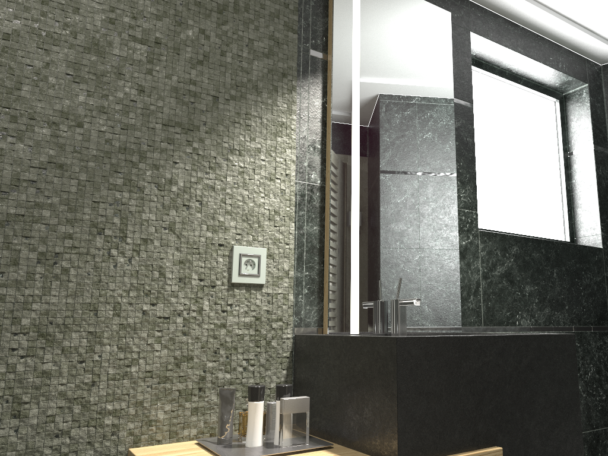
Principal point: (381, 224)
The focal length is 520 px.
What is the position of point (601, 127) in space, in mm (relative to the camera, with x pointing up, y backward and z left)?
(622, -3356, -1420)

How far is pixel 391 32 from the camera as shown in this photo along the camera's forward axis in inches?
92.5

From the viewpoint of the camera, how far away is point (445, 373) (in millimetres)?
1471

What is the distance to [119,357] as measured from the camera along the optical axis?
1.55 m

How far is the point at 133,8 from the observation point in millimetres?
1741

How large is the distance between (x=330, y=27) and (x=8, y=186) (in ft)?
4.34

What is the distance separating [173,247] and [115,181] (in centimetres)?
27

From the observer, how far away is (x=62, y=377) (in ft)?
4.78

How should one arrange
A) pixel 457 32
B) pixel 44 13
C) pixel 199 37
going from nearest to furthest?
pixel 44 13 < pixel 199 37 < pixel 457 32

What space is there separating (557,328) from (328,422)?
1.59 metres

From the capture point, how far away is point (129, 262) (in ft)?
5.28

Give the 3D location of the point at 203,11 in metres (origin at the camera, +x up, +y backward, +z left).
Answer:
(0.77, -1.88, 0.65)

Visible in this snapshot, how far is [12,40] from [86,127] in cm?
31

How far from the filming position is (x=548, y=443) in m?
1.68

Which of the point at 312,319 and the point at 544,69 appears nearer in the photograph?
the point at 312,319

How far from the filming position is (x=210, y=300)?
1728 millimetres

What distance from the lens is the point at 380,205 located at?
2157 mm

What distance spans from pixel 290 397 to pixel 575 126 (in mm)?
2656

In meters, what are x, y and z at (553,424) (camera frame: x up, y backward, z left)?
(-0.66, -1.70, -0.56)

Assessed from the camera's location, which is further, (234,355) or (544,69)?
(544,69)

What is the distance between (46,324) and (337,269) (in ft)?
3.09

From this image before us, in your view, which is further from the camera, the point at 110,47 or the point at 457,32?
the point at 457,32

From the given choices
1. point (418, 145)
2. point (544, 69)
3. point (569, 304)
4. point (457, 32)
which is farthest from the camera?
point (544, 69)
